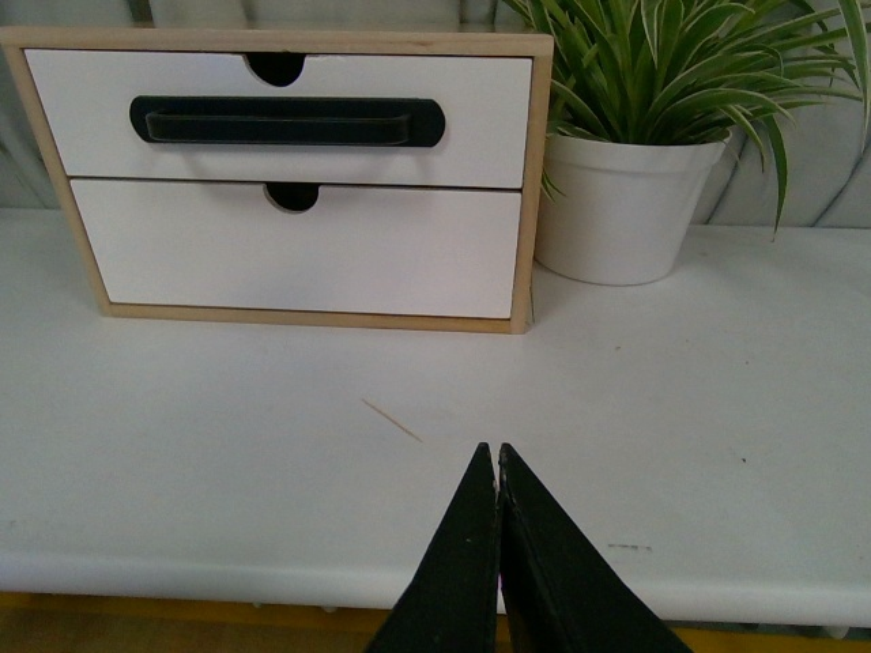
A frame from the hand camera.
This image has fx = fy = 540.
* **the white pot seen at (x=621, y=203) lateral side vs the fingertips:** right
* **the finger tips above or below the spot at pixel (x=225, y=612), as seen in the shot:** above
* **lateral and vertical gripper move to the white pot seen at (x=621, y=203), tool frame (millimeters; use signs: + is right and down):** (149, 66)
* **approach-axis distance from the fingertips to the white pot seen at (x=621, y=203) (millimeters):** 382
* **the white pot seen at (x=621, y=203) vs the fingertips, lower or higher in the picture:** higher
